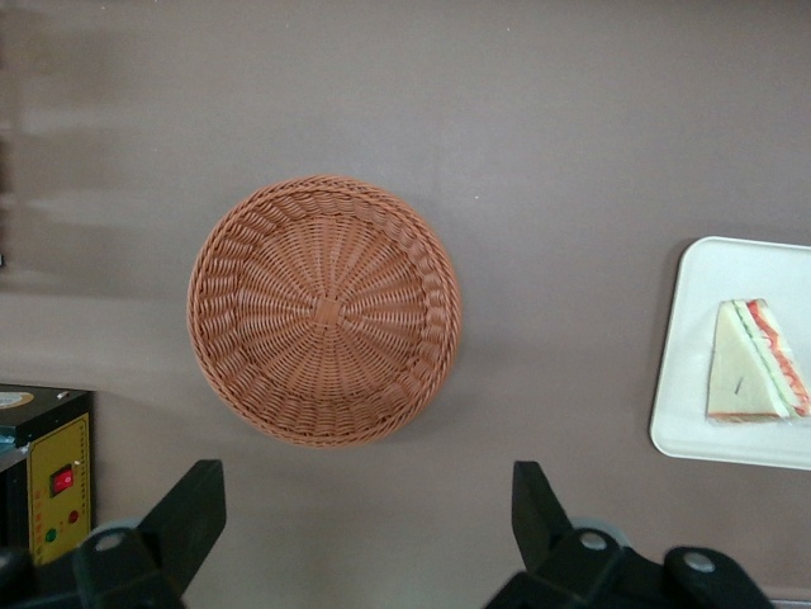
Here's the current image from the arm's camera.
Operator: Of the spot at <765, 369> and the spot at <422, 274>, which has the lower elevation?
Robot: The one that's lower is the spot at <422, 274>.
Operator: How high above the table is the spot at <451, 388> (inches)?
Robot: The spot at <451, 388> is 0.0 inches above the table.
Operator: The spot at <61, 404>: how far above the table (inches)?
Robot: Measured up from the table, the spot at <61, 404> is at 2.0 inches.
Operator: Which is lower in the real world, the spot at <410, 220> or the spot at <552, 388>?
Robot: Of the spot at <410, 220> and the spot at <552, 388>, the spot at <552, 388> is lower.
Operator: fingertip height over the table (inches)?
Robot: The tool tip's height over the table is 16.5 inches.
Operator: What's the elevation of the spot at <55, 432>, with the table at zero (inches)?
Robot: The spot at <55, 432> is 2.5 inches above the table.
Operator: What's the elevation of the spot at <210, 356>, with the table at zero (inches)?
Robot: Relative to the table, the height of the spot at <210, 356> is 1.9 inches.
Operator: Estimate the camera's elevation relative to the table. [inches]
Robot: The camera is 22.5 inches above the table.
